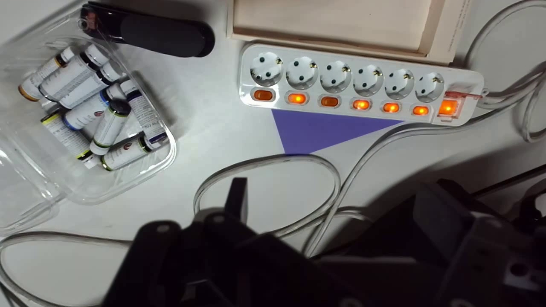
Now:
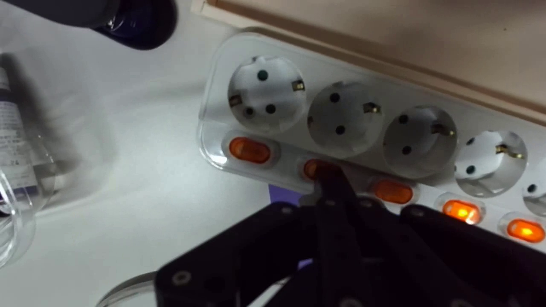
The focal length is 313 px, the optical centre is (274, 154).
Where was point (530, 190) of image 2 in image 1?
[393, 89]
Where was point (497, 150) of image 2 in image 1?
[374, 73]
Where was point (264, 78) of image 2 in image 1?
[263, 61]
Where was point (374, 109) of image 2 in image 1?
[314, 65]
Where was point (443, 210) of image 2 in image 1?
[353, 105]
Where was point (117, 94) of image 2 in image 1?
[191, 81]
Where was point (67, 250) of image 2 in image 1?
[177, 165]
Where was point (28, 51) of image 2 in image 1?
[145, 68]
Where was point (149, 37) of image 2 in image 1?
[205, 50]
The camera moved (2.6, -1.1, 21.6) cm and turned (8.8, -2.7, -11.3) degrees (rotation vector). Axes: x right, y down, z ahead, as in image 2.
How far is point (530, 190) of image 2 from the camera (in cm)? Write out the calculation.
Match in image 1: (393, 89)
Lens distortion: small
Corrected for the turn = (393, 89) rotated by (-8.8, 2.7, 11.3) degrees = (414, 163)
Shift in x = 414 − 530 = -116 px
Pixels from centre = 414 − 274 = 140 px
Depth = (focal length × move right − pixels from centre × move ahead) ÷ shift = (313 × 2.6 − 140 × 21.6) ÷ (-116) = (813.8 − 3024) ÷ (-116) = -2210.2 ÷ (-116) = 19.1 cm
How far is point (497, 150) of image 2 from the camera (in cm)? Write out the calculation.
Match in image 1: (374, 73)
Lens distortion: small
Corrected for the turn = (374, 73) rotated by (-8.8, 2.7, 11.3) degrees = (397, 144)
Shift in x = 397 − 497 = -100 px
Pixels from centre = 397 − 274 = 123 px
Depth = (focal length × move right − pixels from centre × move ahead) ÷ shift = (313 × 2.6 − 123 × 21.6) ÷ (-100) = (813.8 − 2656.8) ÷ (-100) = -1843 ÷ (-100) = 18.4 cm
